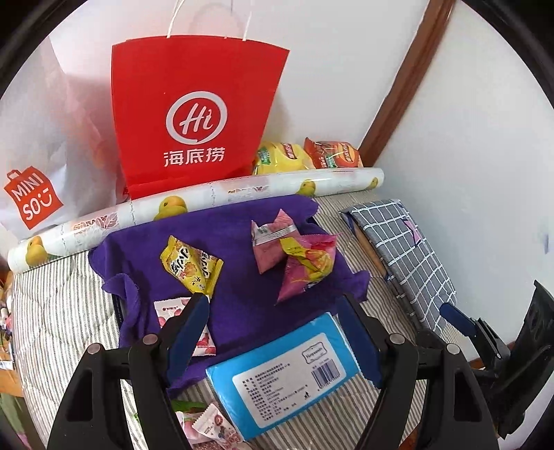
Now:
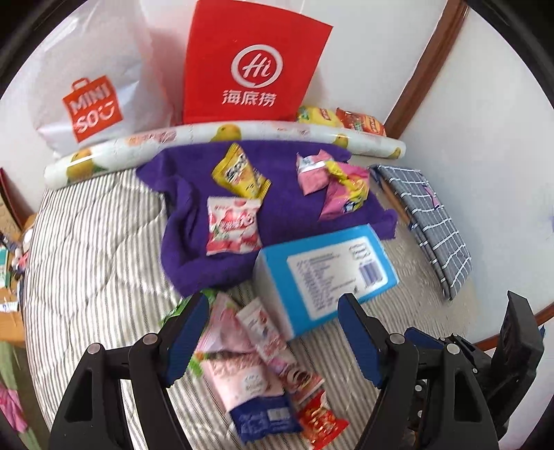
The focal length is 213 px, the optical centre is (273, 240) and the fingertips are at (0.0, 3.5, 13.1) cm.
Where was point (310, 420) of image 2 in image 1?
out of view
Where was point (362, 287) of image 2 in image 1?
[314, 390]
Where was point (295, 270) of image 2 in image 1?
[241, 389]
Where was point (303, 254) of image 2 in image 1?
[250, 371]
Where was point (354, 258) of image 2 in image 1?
[307, 363]
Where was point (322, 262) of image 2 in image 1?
[270, 376]
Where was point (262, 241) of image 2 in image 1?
[214, 341]
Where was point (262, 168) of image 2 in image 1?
[213, 244]
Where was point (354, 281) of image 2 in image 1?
[306, 387]
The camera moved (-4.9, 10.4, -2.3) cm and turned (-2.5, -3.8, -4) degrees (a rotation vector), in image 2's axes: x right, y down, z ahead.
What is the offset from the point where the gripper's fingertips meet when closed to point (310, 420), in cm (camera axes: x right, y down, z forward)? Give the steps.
Match in image 1: out of view, so can't triangulate
Estimated depth ~ 15.3 cm
Right of the camera ~ 3.7 cm
Down from the camera ~ 17.8 cm
Offset = (right, down, depth) - fingertips = (3.7, 17.8, 15.3) - (0.0, 3.5, 13.1) = (3.7, 14.3, 2.2) cm
If I closed now, would that point be between the fingertips? no
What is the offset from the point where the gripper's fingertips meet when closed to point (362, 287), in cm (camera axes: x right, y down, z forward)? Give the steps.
Match in image 1: (314, 390)
Lens distortion: too large to triangulate
Estimated depth ~ 20.8 cm
Right of the camera ~ 9.4 cm
Down from the camera ~ 4.9 cm
Offset = (right, down, depth) - fingertips = (9.4, 4.9, 20.8) - (0.0, 3.5, 13.1) = (9.4, 1.4, 7.7) cm
If I closed now, would that point be between the fingertips? no
